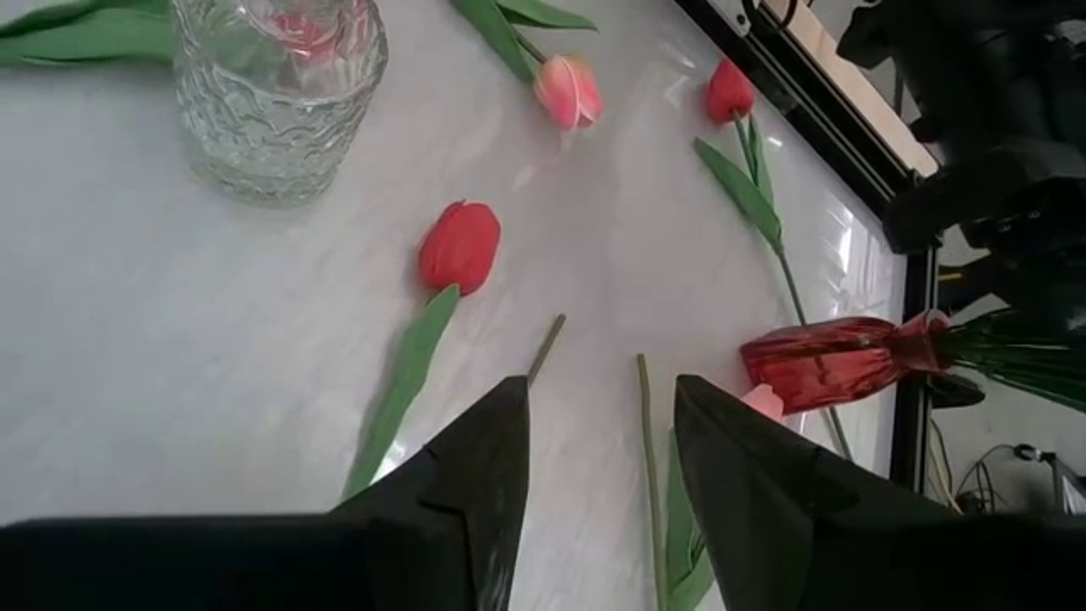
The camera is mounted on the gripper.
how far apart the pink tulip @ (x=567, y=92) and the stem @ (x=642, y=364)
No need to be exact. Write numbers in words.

Sixteen centimetres

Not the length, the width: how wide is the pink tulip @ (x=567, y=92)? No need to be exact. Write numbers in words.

Three centimetres

